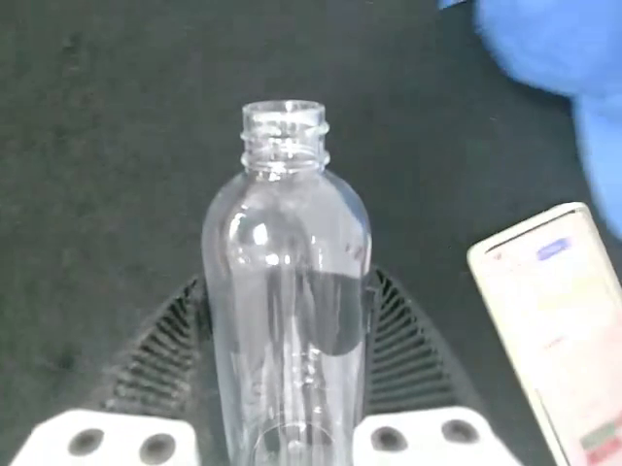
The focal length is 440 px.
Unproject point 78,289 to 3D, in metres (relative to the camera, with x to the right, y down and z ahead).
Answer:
(-0.108, 0.029, 0.211)

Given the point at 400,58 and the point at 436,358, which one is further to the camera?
the point at 400,58

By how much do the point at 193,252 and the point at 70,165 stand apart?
2.85 inches

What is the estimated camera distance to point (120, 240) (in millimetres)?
216

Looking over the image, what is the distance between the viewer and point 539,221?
0.820ft

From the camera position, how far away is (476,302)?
0.241m

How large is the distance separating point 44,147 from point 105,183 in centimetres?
3.3

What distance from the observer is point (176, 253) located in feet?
0.722

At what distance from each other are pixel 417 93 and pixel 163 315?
0.198 m

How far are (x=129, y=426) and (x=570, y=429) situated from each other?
9.77 inches

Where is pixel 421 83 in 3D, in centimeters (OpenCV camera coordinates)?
(6.6, -8.2, 25.2)

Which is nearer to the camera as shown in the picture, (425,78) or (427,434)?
(427,434)

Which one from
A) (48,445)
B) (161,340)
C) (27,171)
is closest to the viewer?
(48,445)

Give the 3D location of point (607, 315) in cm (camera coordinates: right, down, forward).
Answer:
(17.1, 4.9, 25.0)

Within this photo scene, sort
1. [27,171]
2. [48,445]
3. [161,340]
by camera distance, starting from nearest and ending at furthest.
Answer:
[48,445] → [161,340] → [27,171]

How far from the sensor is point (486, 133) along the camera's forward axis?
0.836 ft

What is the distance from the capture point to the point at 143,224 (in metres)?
0.219

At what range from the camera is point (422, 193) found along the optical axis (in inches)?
9.61

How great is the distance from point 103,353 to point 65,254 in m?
0.050

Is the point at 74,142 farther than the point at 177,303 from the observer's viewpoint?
Yes

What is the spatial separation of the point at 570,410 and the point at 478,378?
0.055 m

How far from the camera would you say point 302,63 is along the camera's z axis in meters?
0.242

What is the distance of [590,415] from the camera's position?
0.792ft
